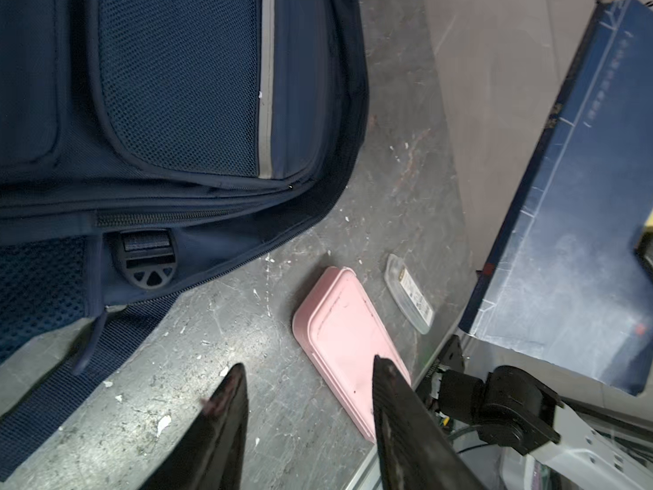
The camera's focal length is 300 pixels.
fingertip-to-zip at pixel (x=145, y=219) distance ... 0.13 m
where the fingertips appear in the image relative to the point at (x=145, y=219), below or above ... below
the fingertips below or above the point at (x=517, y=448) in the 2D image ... above
